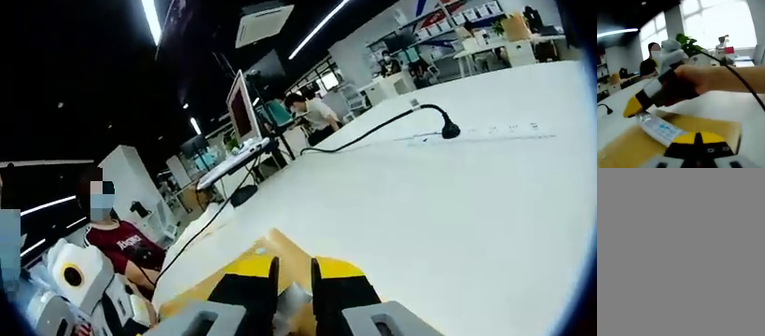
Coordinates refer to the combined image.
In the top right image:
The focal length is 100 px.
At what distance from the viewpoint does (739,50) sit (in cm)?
188.3

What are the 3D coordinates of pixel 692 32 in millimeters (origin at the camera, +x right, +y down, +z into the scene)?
(265, -1391, 2441)

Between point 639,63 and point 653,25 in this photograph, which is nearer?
point 653,25

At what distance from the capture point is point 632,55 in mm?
4553

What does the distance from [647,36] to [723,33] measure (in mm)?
2856

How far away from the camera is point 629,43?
440.6 cm

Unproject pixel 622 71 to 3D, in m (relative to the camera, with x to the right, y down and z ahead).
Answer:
(-2.192, -0.458, 3.195)

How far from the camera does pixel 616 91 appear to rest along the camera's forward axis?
2.295m

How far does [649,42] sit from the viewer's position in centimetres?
354.8

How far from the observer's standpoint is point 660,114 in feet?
0.766

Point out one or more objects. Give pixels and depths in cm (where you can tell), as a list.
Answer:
- white table [615,118]
- black cable [764,108]
- brown wooden board [629,151]: 12.4 cm

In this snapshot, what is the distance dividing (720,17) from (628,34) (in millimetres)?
4234

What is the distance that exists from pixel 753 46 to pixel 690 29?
65.65 inches

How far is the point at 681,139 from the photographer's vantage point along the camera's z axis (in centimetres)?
9.3

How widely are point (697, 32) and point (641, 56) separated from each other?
9.203 feet

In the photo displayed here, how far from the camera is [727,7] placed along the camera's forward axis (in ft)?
5.357

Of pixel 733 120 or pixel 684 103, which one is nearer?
pixel 733 120

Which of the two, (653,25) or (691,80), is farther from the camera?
(653,25)
